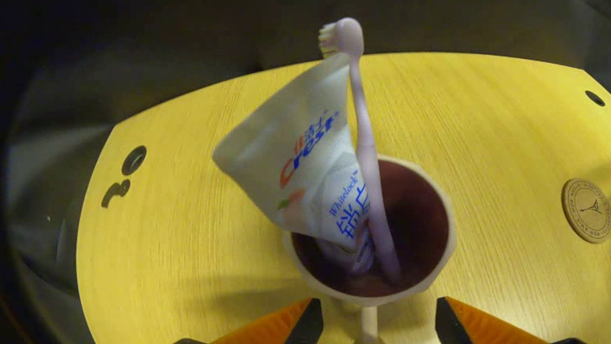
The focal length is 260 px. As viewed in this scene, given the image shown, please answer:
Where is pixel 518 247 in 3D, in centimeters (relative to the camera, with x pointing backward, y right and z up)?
(-15.0, 18.0, -7.3)

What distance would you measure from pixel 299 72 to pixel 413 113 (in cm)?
17.9

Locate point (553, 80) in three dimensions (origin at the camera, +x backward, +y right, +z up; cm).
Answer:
(-27.0, 43.7, 22.4)

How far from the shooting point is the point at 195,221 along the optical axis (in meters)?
0.23

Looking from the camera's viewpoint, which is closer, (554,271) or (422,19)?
(554,271)

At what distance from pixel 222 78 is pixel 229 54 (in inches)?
2.01

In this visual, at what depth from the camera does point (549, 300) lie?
110 mm

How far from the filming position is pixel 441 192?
0.341 feet

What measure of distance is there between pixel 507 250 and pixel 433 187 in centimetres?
13.4

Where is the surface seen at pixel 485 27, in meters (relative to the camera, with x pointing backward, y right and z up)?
(-0.259, 0.252, 0.277)

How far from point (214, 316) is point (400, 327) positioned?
15.4 cm

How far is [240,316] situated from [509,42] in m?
0.57

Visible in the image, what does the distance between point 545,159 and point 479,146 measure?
93 mm

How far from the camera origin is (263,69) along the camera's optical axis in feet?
1.17

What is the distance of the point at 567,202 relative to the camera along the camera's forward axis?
15.3cm

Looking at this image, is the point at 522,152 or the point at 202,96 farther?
the point at 202,96

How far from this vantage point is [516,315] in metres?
0.12

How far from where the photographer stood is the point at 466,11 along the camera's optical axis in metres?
0.24

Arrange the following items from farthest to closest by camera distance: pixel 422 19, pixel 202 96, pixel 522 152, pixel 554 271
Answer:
1. pixel 202 96
2. pixel 422 19
3. pixel 522 152
4. pixel 554 271

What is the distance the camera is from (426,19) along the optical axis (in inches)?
10.44

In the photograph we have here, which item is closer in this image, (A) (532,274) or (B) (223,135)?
(A) (532,274)

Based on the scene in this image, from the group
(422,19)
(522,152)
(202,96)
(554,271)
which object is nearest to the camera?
(554,271)

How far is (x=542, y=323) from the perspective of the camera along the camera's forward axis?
0.10m
